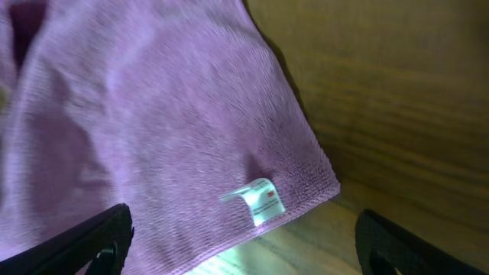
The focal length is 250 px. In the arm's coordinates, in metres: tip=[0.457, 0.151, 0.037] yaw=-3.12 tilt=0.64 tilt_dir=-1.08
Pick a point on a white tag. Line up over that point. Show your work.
White tag: at (258, 193)
Going straight down, the gripper lands at: (268, 209)
Gap right in the picture ≈ -0.006 m
Gap up in the picture ≈ 0.009 m
Picture right, in the arm's axes = (cos(yaw), sin(yaw)) = (cos(-3.12), sin(-3.12)) = (-1.000, -0.022)
Picture up, in the arm's axes = (-sin(yaw), cos(yaw)) = (0.022, -1.000)
Move = gap right · picture right + gap up · picture up = -0.006 · (-1.000, -0.022) + 0.009 · (0.022, -1.000) = (0.006, -0.009) m
Target = tip + move = (0.457, 0.151) + (0.006, -0.009) = (0.463, 0.142) m
Length of the move = √(0.006² + (-0.009)²) = 0.011 m
Lined up before moving (within 0.02 m)? 0.011 < 0.02, so yes
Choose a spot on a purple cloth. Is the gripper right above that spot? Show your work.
Purple cloth: at (155, 118)
Going straight down, the gripper lands at: (268, 209)
Gap right in the picture ≈ -0.079 m
Gap up in the picture ≈ 0.057 m
Picture right, in the arm's axes = (cos(yaw), sin(yaw)) = (cos(-3.12), sin(-3.12)) = (-1.000, -0.022)
Picture up, in the arm's axes = (-sin(yaw), cos(yaw)) = (0.022, -1.000)
Move = gap right · picture right + gap up · picture up = -0.079 · (-1.000, -0.022) + 0.057 · (0.022, -1.000) = (0.080, -0.055) m
Target = tip + move = (0.457, 0.151) + (0.080, -0.055) = (0.537, 0.096) m
Length of the move = √(0.080² + (-0.055)²) = 0.097 m
Lined up (within 0.02 m)? 0.097 ≥ 0.02, so no
